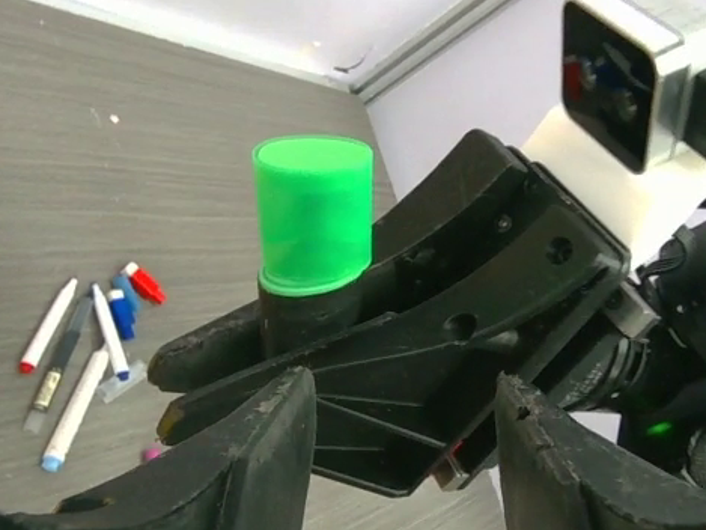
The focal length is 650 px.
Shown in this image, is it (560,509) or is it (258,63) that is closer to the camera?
(560,509)

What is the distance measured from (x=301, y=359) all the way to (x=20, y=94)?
1.596ft

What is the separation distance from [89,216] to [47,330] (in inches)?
4.35

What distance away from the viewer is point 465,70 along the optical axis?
2.815 ft

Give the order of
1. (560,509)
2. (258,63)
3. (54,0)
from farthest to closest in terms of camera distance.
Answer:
(258,63)
(54,0)
(560,509)

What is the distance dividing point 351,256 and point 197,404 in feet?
0.179

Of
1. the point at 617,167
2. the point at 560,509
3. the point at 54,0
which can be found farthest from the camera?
the point at 54,0

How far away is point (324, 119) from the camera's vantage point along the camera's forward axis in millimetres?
845

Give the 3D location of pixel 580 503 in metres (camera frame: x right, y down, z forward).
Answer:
(0.026, 0.028, 0.071)

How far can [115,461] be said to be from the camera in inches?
19.06

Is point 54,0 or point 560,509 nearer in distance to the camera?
point 560,509

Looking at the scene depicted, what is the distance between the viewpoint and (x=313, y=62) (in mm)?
861

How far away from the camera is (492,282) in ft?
0.559

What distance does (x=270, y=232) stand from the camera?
151 mm

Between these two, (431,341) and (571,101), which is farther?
(571,101)

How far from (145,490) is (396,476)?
0.415 ft

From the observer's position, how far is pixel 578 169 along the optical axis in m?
0.196

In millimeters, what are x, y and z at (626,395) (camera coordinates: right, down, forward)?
(105, 50, 238)

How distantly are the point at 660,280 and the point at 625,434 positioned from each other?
7.5 centimetres

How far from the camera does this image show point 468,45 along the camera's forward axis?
33.58 inches

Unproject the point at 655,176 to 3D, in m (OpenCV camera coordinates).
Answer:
(0.085, -0.025, 0.177)

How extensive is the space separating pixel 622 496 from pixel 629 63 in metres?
0.127

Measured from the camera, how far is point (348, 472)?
0.190 m
